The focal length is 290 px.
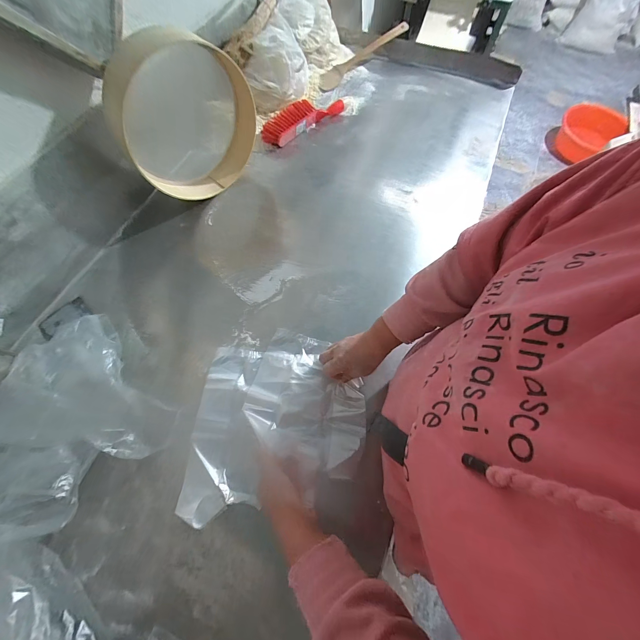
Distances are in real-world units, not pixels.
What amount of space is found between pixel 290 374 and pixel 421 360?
256mm

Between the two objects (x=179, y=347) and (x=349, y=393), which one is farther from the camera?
(x=179, y=347)

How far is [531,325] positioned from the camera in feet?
0.63

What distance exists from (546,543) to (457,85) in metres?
1.28

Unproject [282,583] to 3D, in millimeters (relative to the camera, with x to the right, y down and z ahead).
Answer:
(-57, 395, 431)

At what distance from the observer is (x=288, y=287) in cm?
62.3

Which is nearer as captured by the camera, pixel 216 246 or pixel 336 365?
pixel 336 365

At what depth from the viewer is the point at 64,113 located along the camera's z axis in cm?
63.9

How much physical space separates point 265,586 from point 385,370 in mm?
387

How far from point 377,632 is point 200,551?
11.79 inches

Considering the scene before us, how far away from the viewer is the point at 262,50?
786mm

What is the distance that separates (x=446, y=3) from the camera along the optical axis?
1.77 meters

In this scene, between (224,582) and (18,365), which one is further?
(18,365)

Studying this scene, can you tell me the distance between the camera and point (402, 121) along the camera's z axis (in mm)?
872

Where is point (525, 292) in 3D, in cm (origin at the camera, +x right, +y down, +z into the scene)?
(15.8, -2.1, 22.0)

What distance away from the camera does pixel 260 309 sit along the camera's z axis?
0.61 metres

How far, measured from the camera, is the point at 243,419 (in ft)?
1.64

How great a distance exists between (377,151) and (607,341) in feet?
2.75

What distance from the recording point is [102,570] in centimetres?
43.1

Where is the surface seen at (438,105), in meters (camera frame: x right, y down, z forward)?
(0.379, -0.686, 0.916)

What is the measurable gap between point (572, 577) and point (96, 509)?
2.014 ft
